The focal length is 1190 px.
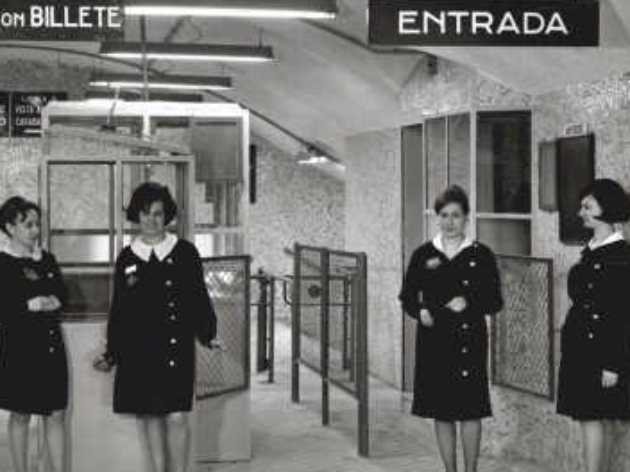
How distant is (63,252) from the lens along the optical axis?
9.90 m

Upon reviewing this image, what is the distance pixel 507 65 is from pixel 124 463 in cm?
338

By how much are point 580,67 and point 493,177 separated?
1294 mm

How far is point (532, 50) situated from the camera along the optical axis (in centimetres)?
717

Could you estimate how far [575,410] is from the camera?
603cm

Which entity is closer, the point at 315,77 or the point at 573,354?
the point at 573,354

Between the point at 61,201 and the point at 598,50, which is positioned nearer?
the point at 598,50

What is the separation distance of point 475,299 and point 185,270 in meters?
1.52

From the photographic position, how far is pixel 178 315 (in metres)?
6.15

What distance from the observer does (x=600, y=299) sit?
5.98 m

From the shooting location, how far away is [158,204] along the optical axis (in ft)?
20.1

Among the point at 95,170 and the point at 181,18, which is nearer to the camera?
the point at 181,18

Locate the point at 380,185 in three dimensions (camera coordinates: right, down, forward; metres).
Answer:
(0.61, -0.48, 11.29)

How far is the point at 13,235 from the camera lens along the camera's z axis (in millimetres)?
6018

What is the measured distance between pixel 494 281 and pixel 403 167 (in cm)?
354

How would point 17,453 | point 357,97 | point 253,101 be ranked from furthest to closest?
point 253,101
point 357,97
point 17,453

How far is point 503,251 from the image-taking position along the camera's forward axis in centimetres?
804

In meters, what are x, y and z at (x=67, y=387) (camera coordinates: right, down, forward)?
(-1.29, 0.79, 6.12)

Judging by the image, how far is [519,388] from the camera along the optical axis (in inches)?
289

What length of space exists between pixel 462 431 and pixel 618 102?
195cm

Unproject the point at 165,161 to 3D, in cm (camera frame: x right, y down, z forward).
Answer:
(-86, -43, 683)

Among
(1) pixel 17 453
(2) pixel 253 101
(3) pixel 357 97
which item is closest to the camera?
(1) pixel 17 453

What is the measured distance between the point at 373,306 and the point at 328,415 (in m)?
2.63
